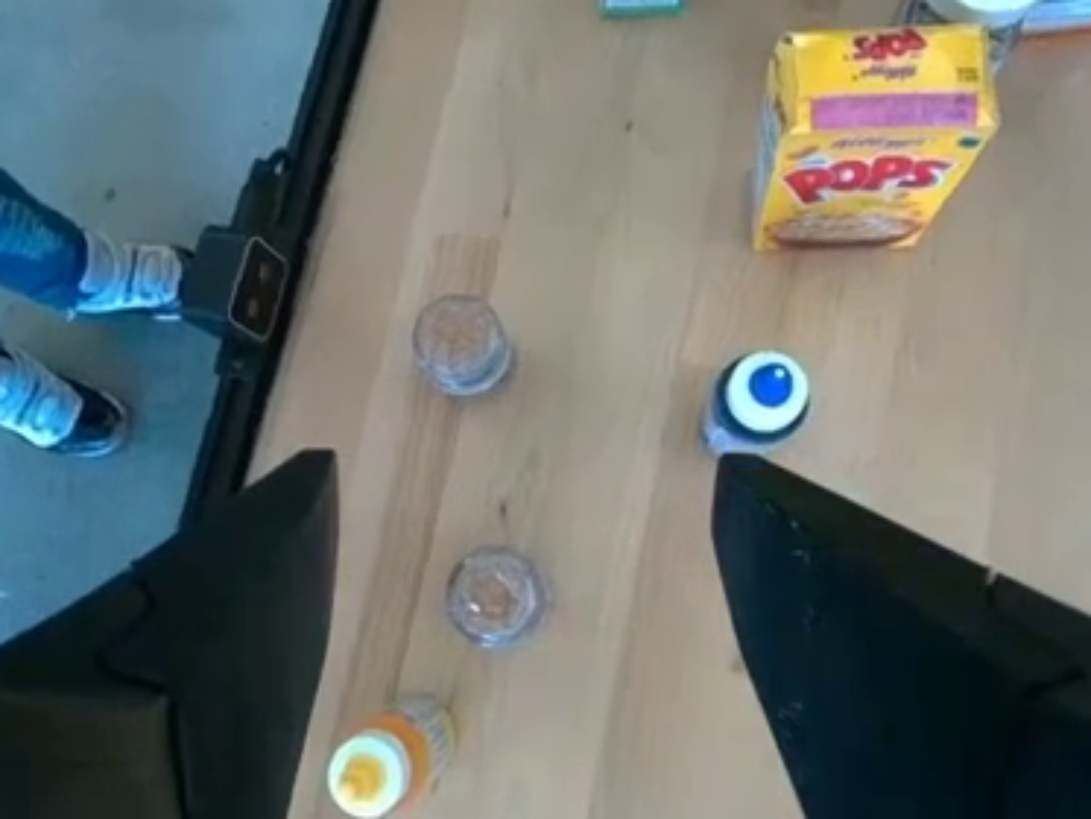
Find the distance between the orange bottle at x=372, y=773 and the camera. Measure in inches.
13.0 in.
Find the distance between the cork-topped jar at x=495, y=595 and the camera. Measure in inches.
14.8 in.
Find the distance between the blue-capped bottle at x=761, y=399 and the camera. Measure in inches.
13.2 in.
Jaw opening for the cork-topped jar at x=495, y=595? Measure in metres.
0.040 m.
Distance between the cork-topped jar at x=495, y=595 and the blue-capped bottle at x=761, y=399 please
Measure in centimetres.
12.9 cm.
